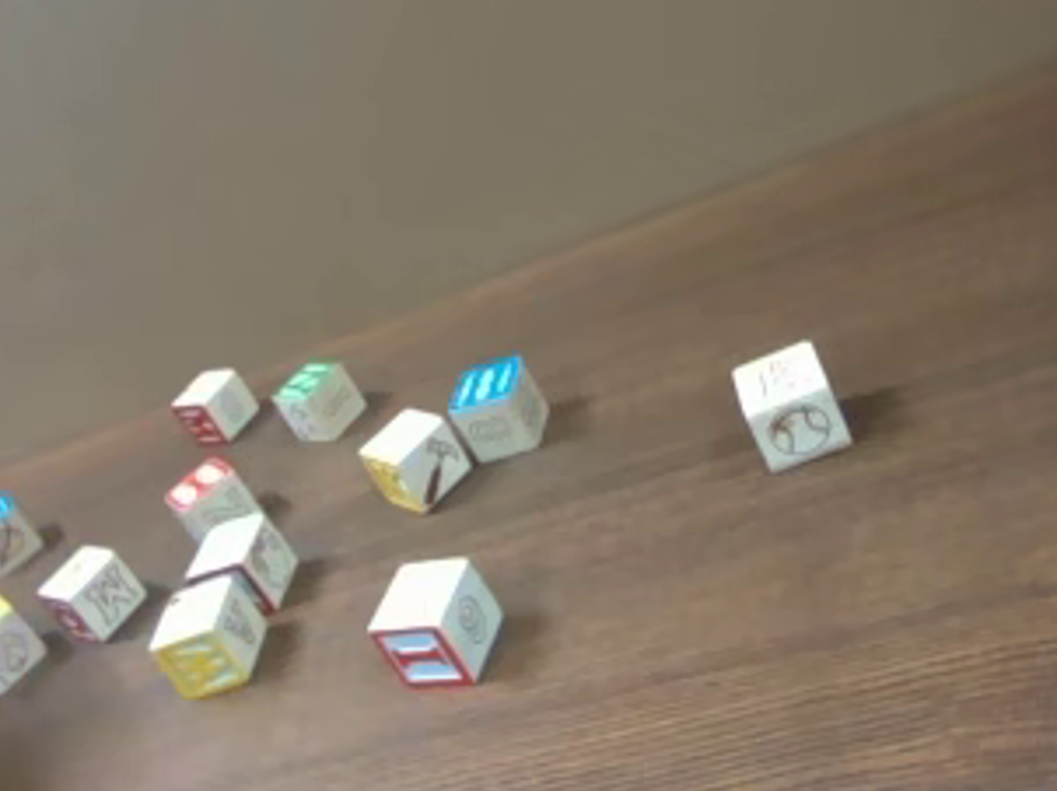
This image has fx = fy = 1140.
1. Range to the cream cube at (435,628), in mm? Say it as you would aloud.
three hundred sixty-five millimetres
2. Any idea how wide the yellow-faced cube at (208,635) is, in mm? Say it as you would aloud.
forty-two millimetres
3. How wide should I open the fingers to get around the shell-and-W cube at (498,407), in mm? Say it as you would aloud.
thirty-five millimetres
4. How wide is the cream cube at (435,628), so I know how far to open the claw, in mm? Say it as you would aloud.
forty millimetres
